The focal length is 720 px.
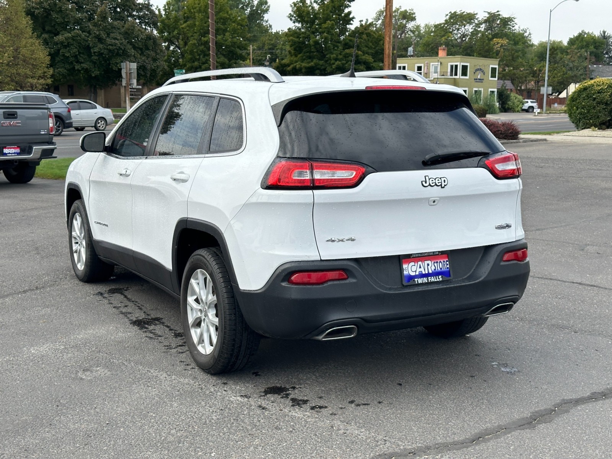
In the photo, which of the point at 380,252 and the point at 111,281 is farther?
the point at 111,281

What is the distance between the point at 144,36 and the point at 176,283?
6296 centimetres

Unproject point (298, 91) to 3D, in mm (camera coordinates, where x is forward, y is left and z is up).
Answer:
(4055, 44, 778)

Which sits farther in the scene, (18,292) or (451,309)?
(18,292)

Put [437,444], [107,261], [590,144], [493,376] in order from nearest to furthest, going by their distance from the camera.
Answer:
[437,444]
[493,376]
[107,261]
[590,144]

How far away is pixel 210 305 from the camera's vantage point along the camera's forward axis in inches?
176

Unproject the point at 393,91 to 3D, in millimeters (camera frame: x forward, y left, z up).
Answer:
(4211, -508, 805)

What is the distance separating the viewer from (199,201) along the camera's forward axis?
4.44 meters

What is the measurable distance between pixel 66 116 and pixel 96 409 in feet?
100

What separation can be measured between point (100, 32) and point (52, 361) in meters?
61.2

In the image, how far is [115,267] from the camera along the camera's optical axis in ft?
24.9

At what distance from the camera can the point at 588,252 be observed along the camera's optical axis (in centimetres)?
845

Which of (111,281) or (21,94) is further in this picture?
(21,94)

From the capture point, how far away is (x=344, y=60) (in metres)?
64.2

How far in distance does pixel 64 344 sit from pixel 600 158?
18305mm

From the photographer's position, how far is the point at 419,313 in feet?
13.2

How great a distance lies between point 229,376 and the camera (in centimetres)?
448

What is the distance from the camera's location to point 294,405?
4.06 meters

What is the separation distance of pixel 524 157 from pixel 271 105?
18117 millimetres

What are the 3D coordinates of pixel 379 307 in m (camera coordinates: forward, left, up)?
(3.92, -0.40, -0.42)

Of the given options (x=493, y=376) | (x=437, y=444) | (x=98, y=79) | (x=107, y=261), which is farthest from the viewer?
(x=98, y=79)

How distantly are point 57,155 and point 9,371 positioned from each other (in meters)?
18.9

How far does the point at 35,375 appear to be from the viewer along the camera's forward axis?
14.7 feet
